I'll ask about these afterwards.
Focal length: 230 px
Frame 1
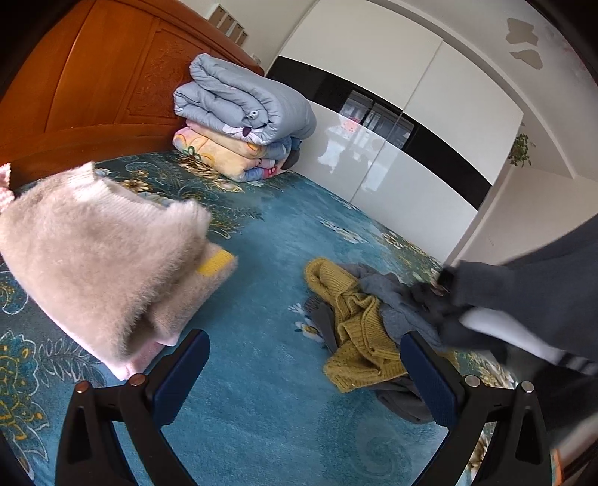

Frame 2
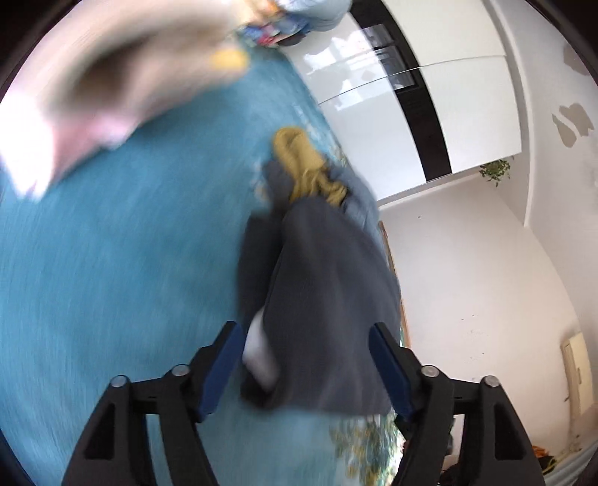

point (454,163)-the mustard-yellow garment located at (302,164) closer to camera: The mustard-yellow garment located at (302,164).
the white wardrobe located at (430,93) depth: 121.2 centimetres.
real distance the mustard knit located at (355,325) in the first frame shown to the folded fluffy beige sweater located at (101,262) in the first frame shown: 34.2 centimetres.
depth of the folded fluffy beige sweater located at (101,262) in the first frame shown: 14.3 centimetres.
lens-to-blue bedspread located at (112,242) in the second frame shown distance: 11.1 centimetres.
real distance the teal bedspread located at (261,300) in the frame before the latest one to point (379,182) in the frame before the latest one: 156.4 centimetres.
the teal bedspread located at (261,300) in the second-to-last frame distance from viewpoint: 39.0 centimetres.
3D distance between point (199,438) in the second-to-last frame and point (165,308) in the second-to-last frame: 13.6 centimetres.
